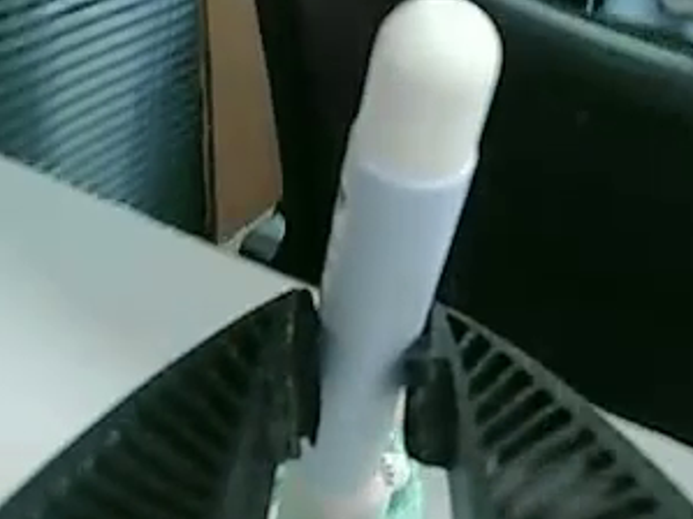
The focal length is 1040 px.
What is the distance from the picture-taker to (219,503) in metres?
0.097

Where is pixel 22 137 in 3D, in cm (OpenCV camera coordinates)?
(-32.5, -12.3, 107.2)

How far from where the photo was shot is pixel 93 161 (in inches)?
46.92

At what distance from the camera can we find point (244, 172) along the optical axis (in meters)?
1.330

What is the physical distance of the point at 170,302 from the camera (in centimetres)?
45.1

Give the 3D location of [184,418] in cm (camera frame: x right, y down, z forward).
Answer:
(-1.6, 1.6, 10.7)

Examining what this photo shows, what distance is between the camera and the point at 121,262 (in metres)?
0.464

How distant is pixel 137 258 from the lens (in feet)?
1.532

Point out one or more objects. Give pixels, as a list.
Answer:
- white pen [404,163]

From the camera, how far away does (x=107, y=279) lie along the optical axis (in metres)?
0.456

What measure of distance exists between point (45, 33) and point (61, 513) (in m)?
1.008

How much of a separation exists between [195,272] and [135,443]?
1.197ft

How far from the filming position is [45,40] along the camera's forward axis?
1.040m

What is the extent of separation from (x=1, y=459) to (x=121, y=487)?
0.310m
